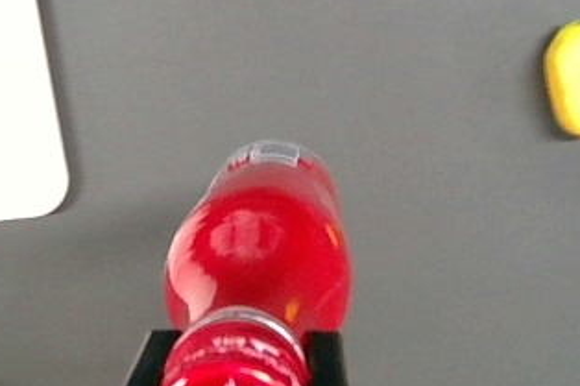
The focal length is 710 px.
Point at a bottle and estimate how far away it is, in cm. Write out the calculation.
Position in the image: (259, 266)
Endpoints: (169, 313), (341, 324)
Apparent size = √((341 - 169)² + (324 - 313)²) = 172 px
Actual size ≈ 4.1 cm
Depth = focal length × actual size / apparent size = 710 × 4.1 / 172 = 16.9 cm
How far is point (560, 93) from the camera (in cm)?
53.8
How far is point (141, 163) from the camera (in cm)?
60.0
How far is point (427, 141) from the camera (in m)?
0.582
